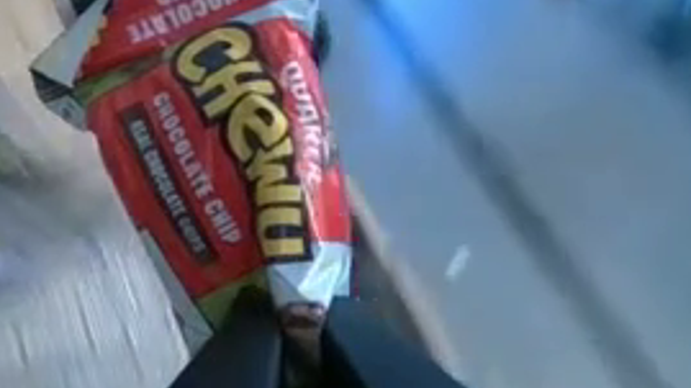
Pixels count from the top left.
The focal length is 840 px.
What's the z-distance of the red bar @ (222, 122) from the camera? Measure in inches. 4.1 inches
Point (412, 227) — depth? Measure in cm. 189.5 centimeters
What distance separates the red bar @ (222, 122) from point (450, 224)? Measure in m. 1.876 meters
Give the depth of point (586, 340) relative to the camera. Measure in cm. 191.3 centimeters
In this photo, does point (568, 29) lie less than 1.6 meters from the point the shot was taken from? no
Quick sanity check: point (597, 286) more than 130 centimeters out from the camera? yes
